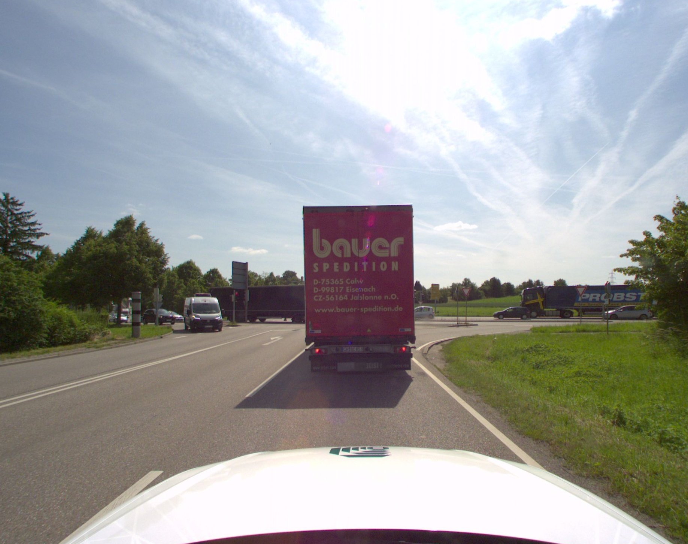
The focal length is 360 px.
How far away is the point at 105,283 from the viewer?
31436 millimetres

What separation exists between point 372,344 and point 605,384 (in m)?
5.70

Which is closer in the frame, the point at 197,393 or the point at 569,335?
the point at 197,393

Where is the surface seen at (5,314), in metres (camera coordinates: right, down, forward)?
(-14.43, 1.83, 15.83)

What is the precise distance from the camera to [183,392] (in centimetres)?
669

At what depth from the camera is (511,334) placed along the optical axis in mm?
20425

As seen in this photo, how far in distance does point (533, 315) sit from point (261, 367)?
4024 cm

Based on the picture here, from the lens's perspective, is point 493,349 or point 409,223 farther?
point 493,349

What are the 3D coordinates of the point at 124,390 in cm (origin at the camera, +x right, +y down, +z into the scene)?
(-427, 228, 699)

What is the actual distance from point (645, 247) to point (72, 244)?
141ft

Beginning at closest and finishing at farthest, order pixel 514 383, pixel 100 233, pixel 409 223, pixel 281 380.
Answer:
pixel 514 383 → pixel 281 380 → pixel 409 223 → pixel 100 233

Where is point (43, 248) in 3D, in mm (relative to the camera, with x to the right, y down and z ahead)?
(-40520, -2899, 50767)

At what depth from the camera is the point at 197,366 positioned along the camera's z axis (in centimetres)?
974

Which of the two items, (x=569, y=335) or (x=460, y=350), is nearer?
(x=460, y=350)

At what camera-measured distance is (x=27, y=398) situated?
6.51 meters

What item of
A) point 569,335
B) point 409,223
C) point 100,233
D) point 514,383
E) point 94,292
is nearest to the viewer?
point 514,383

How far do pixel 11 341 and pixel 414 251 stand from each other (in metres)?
18.4

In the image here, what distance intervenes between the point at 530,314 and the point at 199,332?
36.1 m

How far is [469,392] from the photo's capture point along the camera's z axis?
638cm

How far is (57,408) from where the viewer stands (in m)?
5.76

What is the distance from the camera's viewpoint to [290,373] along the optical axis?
8615 mm

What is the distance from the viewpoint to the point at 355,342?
34.6 feet

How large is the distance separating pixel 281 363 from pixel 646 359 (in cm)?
1023
